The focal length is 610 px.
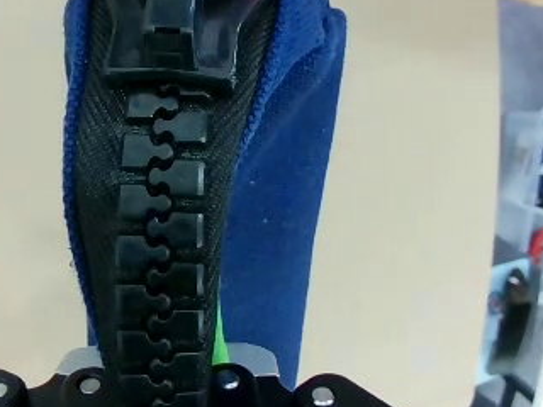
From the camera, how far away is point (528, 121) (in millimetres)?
1604

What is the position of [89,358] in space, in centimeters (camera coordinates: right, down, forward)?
(-3.3, 3.0, 11.1)

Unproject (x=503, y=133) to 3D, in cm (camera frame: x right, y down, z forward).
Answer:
(66.2, -18.4, 166.8)

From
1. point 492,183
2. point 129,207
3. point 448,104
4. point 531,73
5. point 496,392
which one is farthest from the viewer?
point 531,73

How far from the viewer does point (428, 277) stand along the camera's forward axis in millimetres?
521

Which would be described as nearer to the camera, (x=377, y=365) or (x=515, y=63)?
(x=377, y=365)

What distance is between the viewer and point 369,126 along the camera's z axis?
0.472m

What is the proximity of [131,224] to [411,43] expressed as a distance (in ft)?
1.412

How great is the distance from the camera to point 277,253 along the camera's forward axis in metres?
0.147

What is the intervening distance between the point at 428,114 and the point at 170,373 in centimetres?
43.6

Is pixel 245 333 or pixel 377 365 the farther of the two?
pixel 377 365

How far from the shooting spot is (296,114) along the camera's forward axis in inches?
5.45

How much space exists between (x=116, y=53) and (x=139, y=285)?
0.034 metres

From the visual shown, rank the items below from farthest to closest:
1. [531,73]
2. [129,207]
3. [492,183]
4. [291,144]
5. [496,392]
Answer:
[531,73]
[496,392]
[492,183]
[291,144]
[129,207]

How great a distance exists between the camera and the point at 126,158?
0.276ft

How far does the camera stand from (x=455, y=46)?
48.9 centimetres

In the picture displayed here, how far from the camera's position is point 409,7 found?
0.468 meters

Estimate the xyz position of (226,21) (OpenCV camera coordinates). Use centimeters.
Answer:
(-0.7, -2.8, 9.3)

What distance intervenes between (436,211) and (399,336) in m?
0.111

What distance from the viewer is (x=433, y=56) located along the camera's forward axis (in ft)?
1.585

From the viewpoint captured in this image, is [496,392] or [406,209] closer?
[406,209]

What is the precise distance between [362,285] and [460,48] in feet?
0.692

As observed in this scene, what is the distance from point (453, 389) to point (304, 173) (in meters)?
0.487
